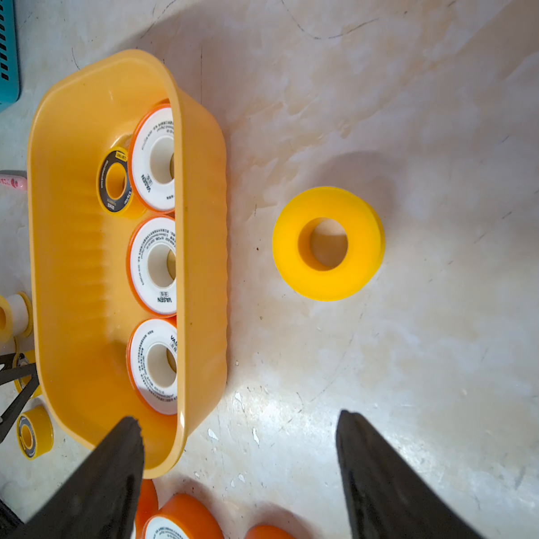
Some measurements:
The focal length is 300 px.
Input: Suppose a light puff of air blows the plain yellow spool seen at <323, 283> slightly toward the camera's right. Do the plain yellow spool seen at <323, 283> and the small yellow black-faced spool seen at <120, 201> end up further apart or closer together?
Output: further apart
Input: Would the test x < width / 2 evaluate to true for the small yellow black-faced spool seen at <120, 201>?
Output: yes
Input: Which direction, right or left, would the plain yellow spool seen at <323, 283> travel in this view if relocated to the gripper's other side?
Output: left
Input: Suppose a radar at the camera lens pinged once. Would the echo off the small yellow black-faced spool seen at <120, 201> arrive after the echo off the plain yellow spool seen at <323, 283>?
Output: yes
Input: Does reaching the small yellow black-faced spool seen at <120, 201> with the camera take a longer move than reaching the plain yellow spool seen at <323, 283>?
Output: yes
